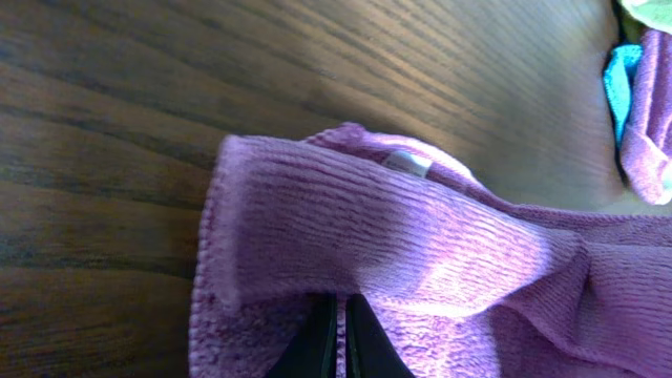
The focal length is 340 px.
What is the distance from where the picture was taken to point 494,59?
0.577 ft

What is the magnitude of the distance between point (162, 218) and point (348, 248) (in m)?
0.042

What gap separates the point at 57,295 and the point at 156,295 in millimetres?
17

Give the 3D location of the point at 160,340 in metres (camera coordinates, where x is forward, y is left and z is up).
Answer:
(0.075, 0.040, -0.033)

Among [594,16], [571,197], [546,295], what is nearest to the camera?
[546,295]

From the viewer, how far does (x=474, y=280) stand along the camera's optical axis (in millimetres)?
109

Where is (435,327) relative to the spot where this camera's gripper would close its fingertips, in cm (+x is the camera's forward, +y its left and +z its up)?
(1.8, -3.3, -1.2)

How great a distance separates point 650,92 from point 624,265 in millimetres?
318

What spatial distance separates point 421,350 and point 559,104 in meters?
0.213

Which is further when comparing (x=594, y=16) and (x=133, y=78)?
(x=594, y=16)

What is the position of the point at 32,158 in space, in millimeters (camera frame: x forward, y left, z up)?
(61, 56, 6)

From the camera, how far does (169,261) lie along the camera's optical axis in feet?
0.250

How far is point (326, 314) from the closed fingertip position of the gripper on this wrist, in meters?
0.018

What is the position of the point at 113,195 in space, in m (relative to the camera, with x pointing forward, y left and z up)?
(0.069, 0.046, -0.001)

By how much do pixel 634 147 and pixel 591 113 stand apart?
0.083 metres

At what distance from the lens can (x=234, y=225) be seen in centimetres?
7.0

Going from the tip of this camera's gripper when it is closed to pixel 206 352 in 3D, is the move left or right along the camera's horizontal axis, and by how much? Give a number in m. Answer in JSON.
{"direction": "left", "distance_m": 0.029}

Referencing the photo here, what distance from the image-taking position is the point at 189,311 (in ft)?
0.258

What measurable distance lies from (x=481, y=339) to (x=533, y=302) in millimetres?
25

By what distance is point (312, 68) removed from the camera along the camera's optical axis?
10.2 cm

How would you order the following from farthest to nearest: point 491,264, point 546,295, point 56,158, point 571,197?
point 571,197 → point 546,295 → point 491,264 → point 56,158

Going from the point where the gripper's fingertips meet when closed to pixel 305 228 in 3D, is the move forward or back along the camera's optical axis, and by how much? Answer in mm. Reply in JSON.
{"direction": "back", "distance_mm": 20}

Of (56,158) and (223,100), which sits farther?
(223,100)

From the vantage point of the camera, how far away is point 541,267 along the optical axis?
126 mm

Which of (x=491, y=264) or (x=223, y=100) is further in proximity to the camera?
(x=491, y=264)

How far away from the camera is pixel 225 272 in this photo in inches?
2.83

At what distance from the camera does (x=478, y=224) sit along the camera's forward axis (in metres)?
0.102
